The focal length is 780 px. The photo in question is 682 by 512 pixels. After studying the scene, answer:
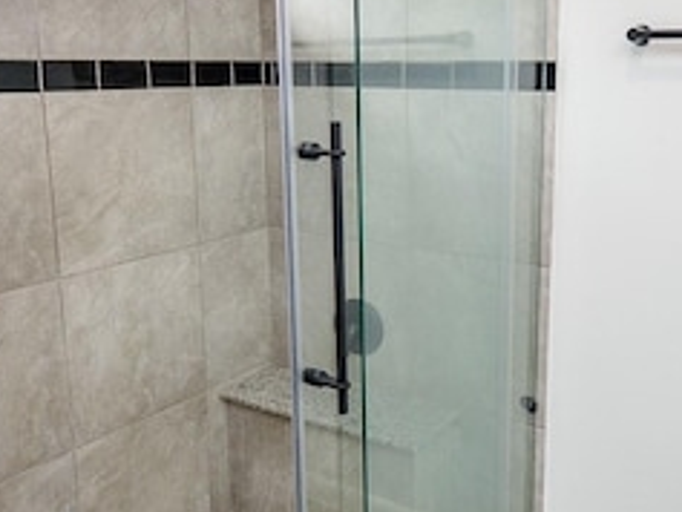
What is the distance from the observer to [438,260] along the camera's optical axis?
1.75 meters

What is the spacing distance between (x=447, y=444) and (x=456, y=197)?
604mm

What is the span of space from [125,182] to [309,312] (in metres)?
0.98

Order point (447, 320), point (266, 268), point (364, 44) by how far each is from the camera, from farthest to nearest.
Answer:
point (266, 268) → point (447, 320) → point (364, 44)

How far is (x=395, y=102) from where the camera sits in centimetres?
152

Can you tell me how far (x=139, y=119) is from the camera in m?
2.22

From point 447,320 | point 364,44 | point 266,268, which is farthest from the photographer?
point 266,268

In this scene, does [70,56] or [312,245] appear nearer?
[312,245]

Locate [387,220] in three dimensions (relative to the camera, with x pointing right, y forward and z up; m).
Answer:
(0.10, 1.55, 0.07)

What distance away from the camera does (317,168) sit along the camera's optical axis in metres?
1.38

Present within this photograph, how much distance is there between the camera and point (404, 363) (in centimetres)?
169

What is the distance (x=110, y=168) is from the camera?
7.12ft

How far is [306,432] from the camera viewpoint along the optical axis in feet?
4.88

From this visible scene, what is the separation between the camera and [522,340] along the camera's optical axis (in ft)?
6.85

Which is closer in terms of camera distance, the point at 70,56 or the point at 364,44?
the point at 364,44

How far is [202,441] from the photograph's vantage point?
2.55 meters

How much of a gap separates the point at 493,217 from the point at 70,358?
117 centimetres

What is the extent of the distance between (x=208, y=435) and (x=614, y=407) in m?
1.28

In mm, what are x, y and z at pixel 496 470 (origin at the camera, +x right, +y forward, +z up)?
(430, 2090, -578)

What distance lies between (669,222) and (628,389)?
1.49 ft

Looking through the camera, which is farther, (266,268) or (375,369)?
(266,268)

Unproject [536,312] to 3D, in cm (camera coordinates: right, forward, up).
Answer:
(54, 208, -15)

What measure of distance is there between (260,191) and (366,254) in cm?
122
